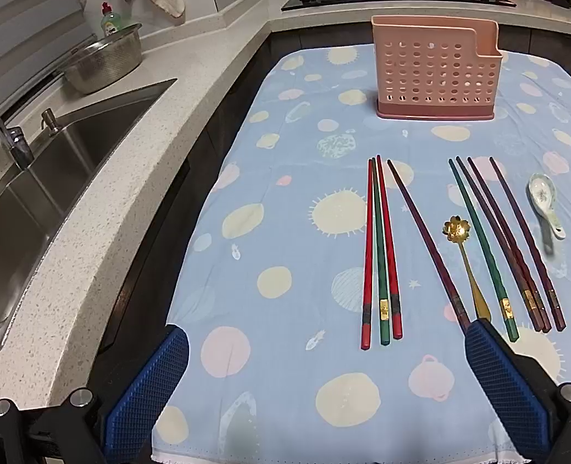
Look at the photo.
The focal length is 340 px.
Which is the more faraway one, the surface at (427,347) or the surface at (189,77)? The surface at (189,77).
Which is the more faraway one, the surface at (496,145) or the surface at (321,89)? The surface at (321,89).
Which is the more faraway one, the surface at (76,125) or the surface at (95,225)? The surface at (76,125).
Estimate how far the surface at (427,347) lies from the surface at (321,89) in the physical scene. 0.468 metres.
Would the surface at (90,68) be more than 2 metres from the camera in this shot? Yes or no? No.
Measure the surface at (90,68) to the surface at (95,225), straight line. 0.622 metres.
